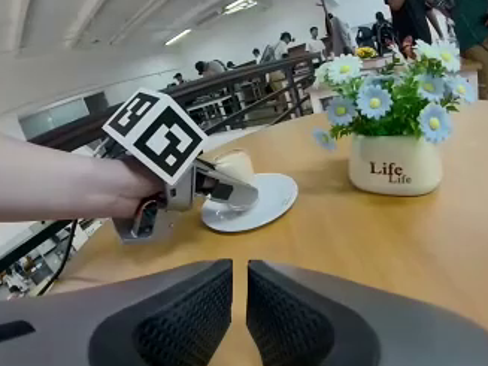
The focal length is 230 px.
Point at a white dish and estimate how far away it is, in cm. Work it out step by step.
Location: (276, 188)
Edge pixels: (209, 228), (294, 182)
Size in the image = √((294 − 209)² + (228 − 182)²) = 97 px
True size ≈ 14.6 cm
Depth = focal length × true size ÷ size in the image = 230 × 14.6 ÷ 97 = 34.6 cm
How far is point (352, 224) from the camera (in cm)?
23.5
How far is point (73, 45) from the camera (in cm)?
496.4
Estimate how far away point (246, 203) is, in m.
0.306
